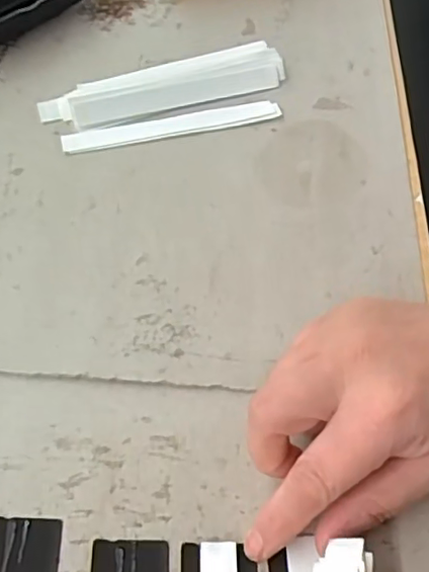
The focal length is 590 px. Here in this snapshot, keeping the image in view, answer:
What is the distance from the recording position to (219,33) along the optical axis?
17.42 inches

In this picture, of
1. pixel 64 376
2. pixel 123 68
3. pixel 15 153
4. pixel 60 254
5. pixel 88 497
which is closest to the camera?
pixel 88 497

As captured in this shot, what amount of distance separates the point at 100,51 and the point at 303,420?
323 mm

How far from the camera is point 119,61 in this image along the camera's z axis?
0.428 metres

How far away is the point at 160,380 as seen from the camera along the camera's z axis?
0.954 ft

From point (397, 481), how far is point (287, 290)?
116 mm

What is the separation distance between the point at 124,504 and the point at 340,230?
18.8cm

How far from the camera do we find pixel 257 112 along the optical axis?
39.4 cm

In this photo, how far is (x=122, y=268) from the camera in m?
0.329

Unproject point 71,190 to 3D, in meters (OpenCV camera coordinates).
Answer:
(-0.088, -0.058, 0.358)

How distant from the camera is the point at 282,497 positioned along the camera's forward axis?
0.238 metres

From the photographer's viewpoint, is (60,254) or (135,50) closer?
(60,254)

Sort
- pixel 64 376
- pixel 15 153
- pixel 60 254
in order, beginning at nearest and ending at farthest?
pixel 64 376 < pixel 60 254 < pixel 15 153

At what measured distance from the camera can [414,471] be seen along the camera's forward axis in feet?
0.792

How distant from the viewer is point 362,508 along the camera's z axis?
0.242 metres

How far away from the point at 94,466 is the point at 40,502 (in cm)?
2.7

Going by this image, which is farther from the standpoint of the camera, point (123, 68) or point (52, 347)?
point (123, 68)

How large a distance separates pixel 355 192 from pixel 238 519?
0.201 m

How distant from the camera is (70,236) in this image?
0.343 m

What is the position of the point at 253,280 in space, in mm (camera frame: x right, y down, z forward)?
(21, -3, 324)

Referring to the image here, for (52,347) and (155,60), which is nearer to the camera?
(52,347)

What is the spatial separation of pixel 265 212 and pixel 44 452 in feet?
0.593

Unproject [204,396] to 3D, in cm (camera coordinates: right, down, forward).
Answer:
(-0.5, 5.4, 28.9)
